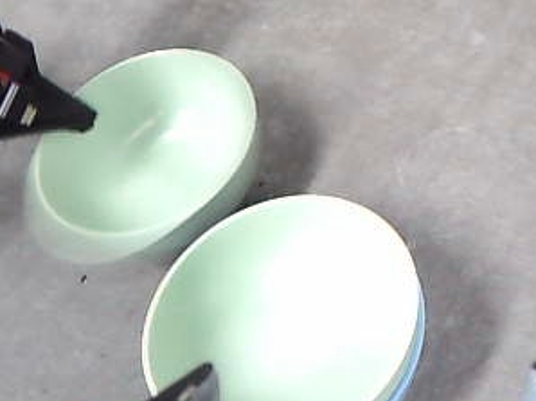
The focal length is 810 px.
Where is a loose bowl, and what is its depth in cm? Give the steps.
Location: (144, 178)
Edge pixels: (26, 170), (258, 141)
Size in pixels = √((258 - 26)² + (170 - 141)²) = 234 px
Real size ≈ 13.8 cm
Distance = focal length · real size / size in pixels = 810 · 13.8 / 234 = 47.8 cm
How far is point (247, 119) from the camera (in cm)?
48.4
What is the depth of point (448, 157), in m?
0.49
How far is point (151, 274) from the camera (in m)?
0.49
